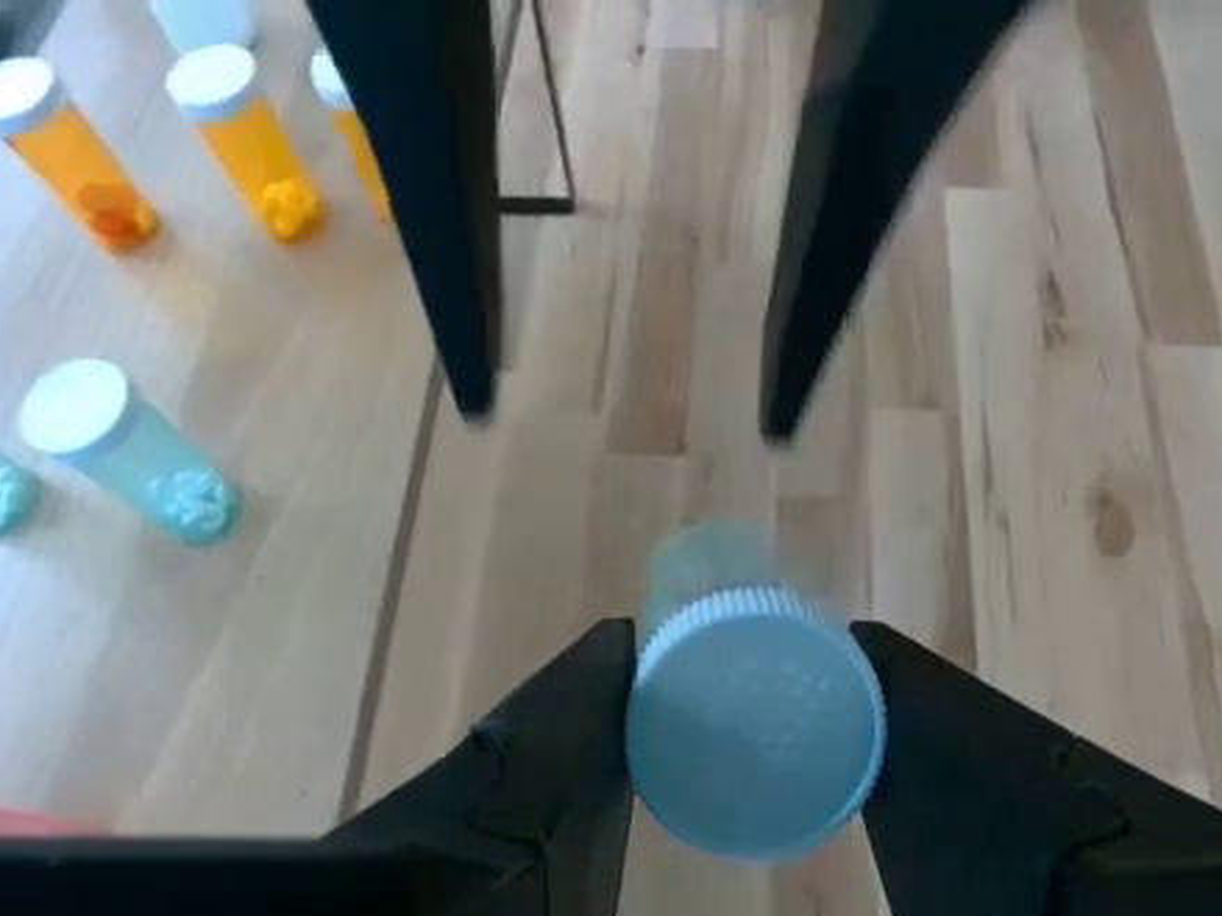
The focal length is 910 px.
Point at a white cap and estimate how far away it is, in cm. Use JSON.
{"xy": [758, 700], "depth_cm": 8.7}
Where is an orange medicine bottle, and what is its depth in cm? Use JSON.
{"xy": [212, 79], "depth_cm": 26.4}
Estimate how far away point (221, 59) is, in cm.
26.7
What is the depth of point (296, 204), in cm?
30.7
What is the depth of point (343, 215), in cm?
31.9
